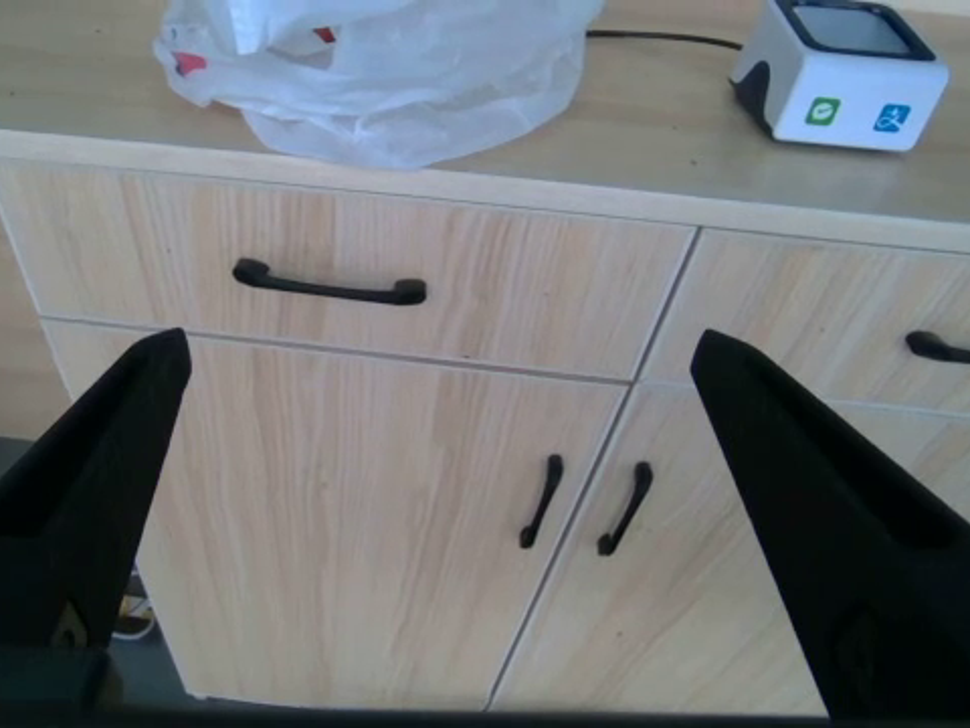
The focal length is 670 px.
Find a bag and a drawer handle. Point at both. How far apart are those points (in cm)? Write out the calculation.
Bag: at (401, 83), depth ≈ 36.5 cm
Drawer handle: at (251, 271), depth ≈ 44.8 cm
Difference across the image ≈ 13.5 cm
Depth difference = 44.8 - 36.5 = 8.3 cm
Straight-line distance = sqrt(difference across the image^2 + depth difference^2) = sqrt(13.5^2 + 8.3^2) = 15.8 cm
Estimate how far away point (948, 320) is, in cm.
44.2
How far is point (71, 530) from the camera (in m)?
0.083
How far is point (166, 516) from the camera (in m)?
0.678
